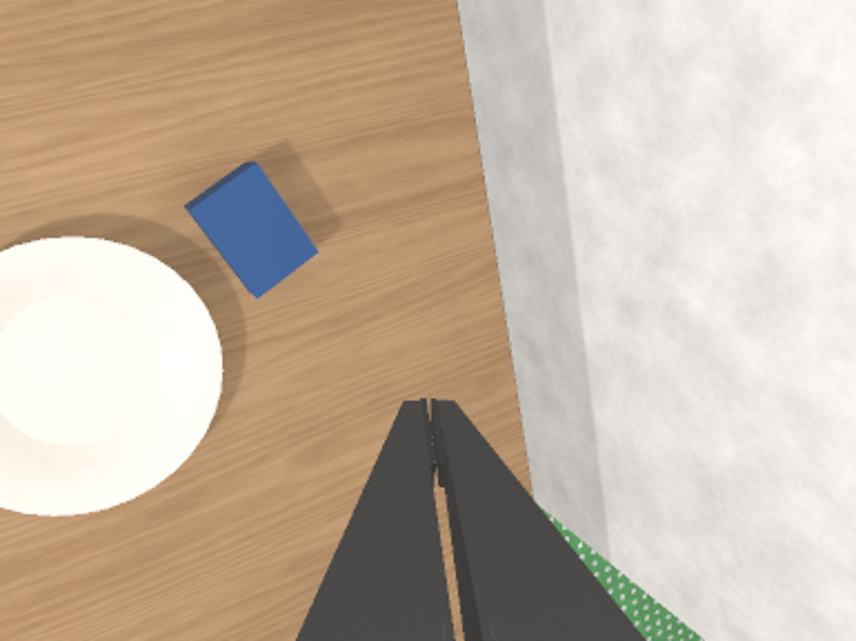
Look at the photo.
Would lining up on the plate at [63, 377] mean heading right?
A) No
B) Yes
A
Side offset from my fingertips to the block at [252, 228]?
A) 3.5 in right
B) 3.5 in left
B
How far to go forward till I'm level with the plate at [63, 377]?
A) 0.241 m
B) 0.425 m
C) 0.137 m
A
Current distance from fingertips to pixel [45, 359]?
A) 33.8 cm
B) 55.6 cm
A
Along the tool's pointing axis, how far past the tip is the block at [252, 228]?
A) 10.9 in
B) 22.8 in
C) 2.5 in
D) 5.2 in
A
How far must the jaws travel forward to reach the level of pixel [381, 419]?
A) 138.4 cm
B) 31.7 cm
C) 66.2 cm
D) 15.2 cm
B
